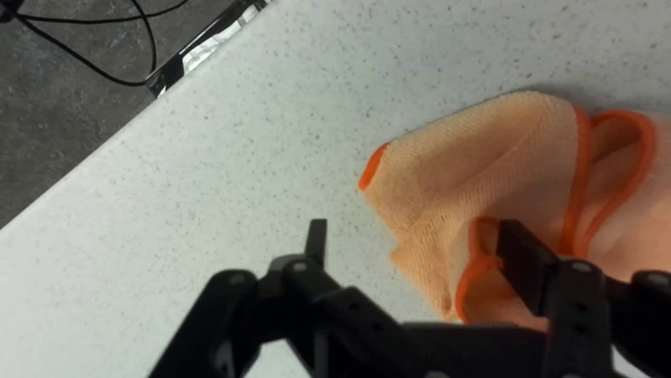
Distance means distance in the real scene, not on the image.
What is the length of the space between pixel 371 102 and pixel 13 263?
0.314 metres

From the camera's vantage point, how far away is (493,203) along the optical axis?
7.47 inches

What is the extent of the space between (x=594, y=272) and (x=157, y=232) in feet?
0.837

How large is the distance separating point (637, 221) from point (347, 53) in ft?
0.554

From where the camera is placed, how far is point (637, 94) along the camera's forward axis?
18.4 centimetres

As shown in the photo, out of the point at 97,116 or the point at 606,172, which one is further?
the point at 97,116

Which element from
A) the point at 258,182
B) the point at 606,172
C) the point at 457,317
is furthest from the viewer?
the point at 258,182

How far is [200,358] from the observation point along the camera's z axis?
8.4cm

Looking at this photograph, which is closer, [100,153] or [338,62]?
[338,62]

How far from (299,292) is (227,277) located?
0.071 ft

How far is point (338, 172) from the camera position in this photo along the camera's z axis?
0.744 ft

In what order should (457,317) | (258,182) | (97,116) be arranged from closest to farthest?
(457,317)
(258,182)
(97,116)

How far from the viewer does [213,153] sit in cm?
23.4

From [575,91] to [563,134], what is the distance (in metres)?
0.032

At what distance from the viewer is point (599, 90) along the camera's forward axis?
7.32 inches

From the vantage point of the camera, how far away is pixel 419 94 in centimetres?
20.0

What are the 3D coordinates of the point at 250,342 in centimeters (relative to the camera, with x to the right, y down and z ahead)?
(-2.6, 4.5, 11.4)

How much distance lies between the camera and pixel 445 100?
0.199m

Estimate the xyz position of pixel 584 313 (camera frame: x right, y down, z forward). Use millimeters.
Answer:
(59, 29, 91)

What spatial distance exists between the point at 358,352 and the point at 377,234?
161mm

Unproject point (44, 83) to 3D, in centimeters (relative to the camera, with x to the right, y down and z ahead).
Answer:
(-100.6, -36.3, 132.3)

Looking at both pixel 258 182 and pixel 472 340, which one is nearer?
pixel 472 340

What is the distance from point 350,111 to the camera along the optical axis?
20.9 cm
